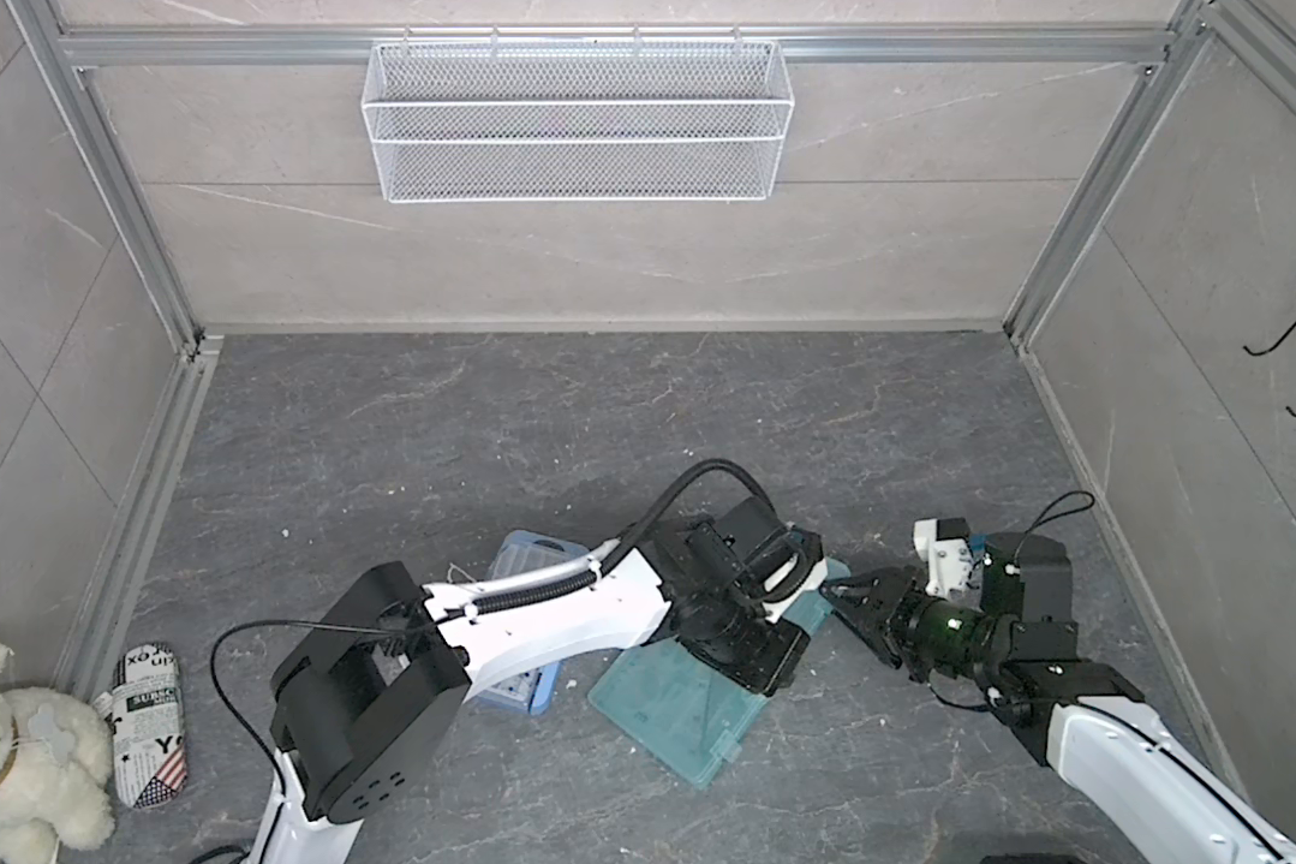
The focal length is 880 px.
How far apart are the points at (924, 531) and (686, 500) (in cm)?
29.6
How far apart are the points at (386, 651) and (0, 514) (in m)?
0.558
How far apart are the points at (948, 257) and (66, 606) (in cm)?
118.0
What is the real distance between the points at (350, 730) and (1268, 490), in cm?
89.5
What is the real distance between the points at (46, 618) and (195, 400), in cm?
33.5
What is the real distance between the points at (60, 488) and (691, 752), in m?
0.740
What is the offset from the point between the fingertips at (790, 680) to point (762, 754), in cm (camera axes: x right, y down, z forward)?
-1.8, 8.5, 4.1
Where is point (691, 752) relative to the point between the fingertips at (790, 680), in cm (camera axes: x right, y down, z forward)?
-9.7, 5.9, -2.2
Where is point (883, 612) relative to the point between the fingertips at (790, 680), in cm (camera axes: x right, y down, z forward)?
6.0, -8.2, -7.2
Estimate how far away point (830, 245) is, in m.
1.162
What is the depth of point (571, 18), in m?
0.925
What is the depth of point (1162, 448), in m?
1.007
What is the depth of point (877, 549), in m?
1.010
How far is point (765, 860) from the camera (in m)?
0.801
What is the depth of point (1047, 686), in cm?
61.8
